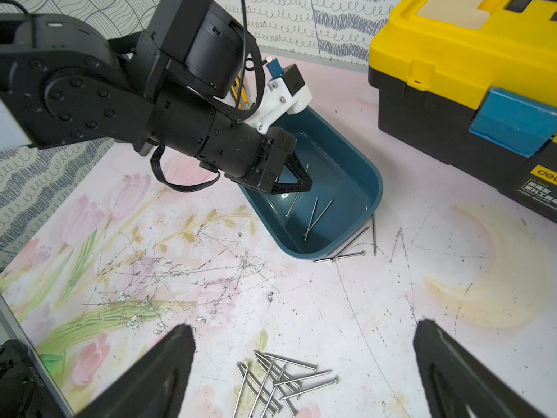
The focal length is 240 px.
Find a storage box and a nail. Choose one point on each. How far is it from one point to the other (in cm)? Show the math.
Storage box: pixel (509, 75), depth: about 22.3 cm
Nail: pixel (334, 381), depth: about 29.4 cm
Gap across the image: about 34.9 cm
Depth gap = 29.4 - 22.3 = 7.1 cm
Distance = sqrt(gap across the image^2 + depth gap^2) = sqrt(34.9^2 + 7.1^2) = 35.6 cm
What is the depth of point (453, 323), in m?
0.292
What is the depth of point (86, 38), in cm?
17.1
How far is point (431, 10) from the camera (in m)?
0.268
